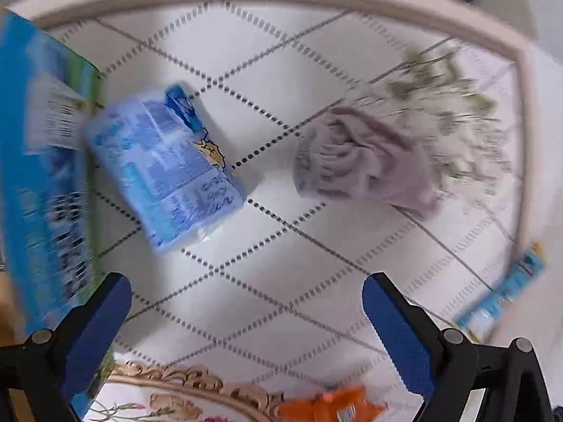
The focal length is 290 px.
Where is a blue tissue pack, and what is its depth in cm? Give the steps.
Position in the image: (164, 166)
Edge pixels: (118, 191), (199, 149)
Apparent size = sqrt((199 - 118)**2 + (191 - 149)**2) = 91 px
Physical size ~ 5.1 cm
Distance from the camera = focal length * physical size / apparent size = 290 * 5.1 / 91 = 16.3 cm
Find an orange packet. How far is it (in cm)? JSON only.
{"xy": [331, 410], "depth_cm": 19.1}
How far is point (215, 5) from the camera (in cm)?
16.9
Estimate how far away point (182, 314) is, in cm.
19.6
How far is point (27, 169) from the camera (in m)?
0.108
